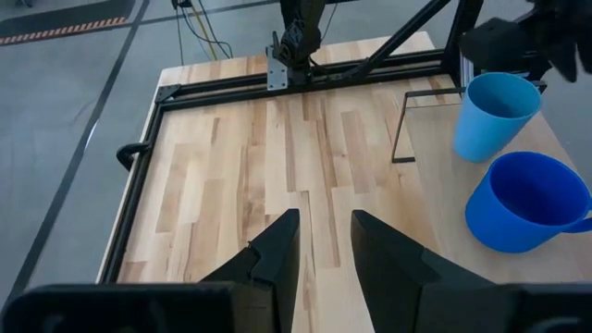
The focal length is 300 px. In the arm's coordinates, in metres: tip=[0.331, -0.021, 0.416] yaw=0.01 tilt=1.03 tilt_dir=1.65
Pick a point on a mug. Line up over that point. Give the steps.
Mug: at (532, 198)
Going straight down, the gripper lands: below the image
Offset right in the image ~ 0.233 m
Offset up in the image ~ 0.134 m
Image right, in the arm's axes = (cos(yaw), sin(yaw)) = (cos(0.01), sin(0.01)) = (1.000, 0.010)
Image up, in the arm's axes = (-sin(yaw), cos(yaw)) = (-0.010, 1.000)
Move = offset right * image right + offset up * image up = 0.233 * (1.000, 0.010) + 0.134 * (-0.010, 1.000) = (0.232, 0.136) m
New position = tip + move = (0.331, -0.021) + (0.232, 0.136) = (0.563, 0.115) m
Length of the move = sqrt(0.232**2 + 0.136**2) = 0.269 m
Lined up before the move (within 0.02 m)? 0.269 >= 0.02, so no
